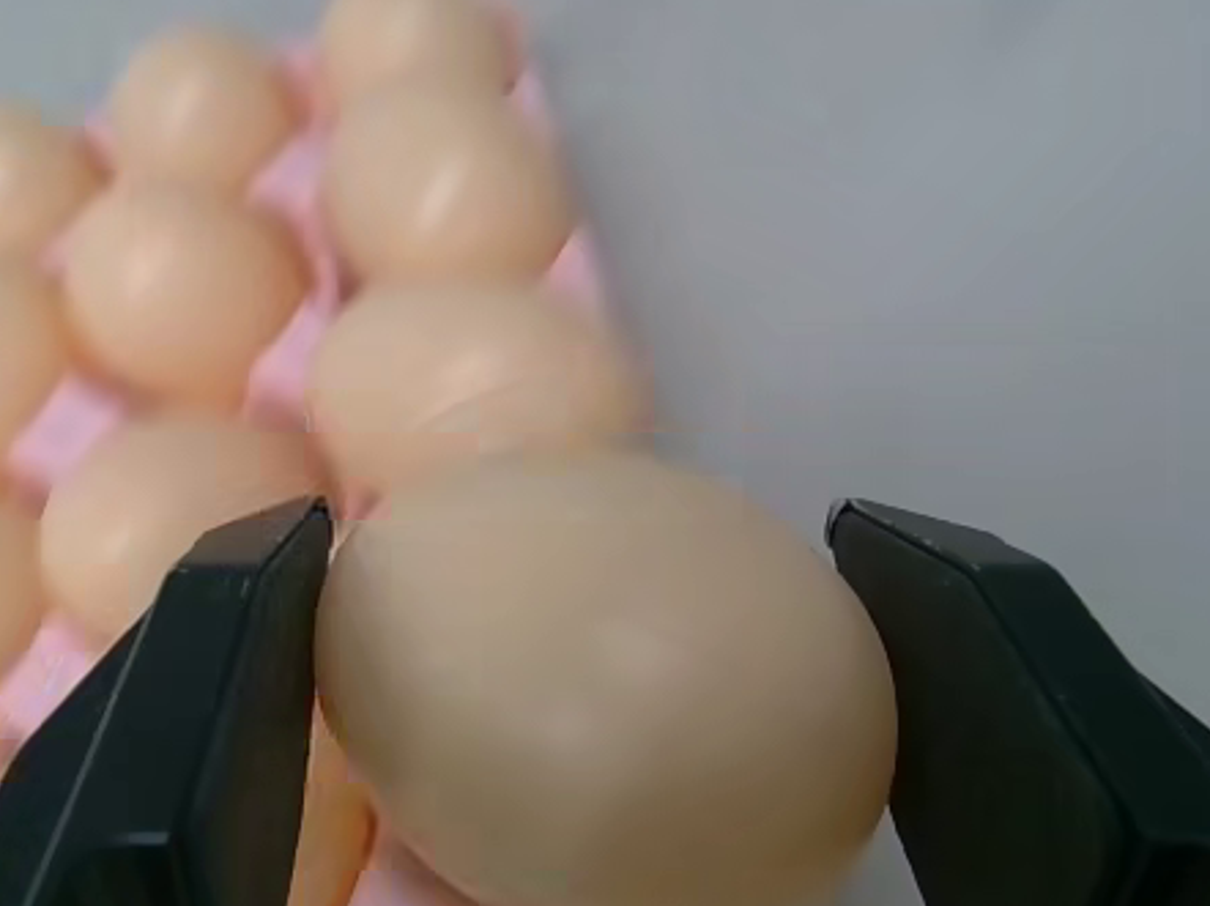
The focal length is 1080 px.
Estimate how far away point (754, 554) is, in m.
0.08
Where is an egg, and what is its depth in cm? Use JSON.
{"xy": [609, 696], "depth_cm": 7.7}
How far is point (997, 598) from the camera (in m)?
0.07
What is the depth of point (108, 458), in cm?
15.0
